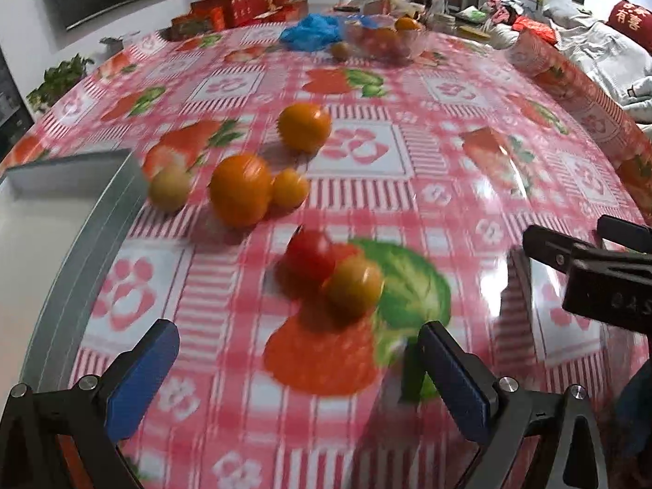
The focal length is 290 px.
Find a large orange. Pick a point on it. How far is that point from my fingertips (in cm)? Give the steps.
Where the fingertips would meet: at (296, 314), depth ≈ 13.1 cm
Large orange: at (241, 188), depth ≈ 13.2 cm
Forward = object depth − fingertip depth = 13.2 − 13.1 = 0.1 cm
Right of the fingertips ≈ -2.6 cm
Down from the fingertips ≈ -5.8 cm
Total distance = √(forward² + right² + down²) = √(0.1² + (-2.6)² + (-5.8)²) = 6.4 cm
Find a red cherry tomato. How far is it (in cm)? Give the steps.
Location: (310, 258)
Opposite edges: (303, 276), (321, 231)
Span in the image = √((321 − 303)² + (276 − 231)²) = 48 px
Physical span ≈ 2.1 cm
Depth = focal length × physical span / span in the image = 290 × 2.1 / 48 = 12.7 cm
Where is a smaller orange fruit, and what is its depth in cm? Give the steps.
Location: (289, 186)
Opposite edges: (278, 206), (299, 174)
Span in the image = √((299 − 278)² + (206 − 174)²) = 38 px
Physical span ≈ 2.1 cm
Depth = focal length × physical span / span in the image = 290 × 2.1 / 38 = 16.0 cm
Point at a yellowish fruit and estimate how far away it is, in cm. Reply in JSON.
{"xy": [171, 184], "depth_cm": 15.3}
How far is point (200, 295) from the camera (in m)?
0.132
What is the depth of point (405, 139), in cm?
19.6
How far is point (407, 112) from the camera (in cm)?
22.2
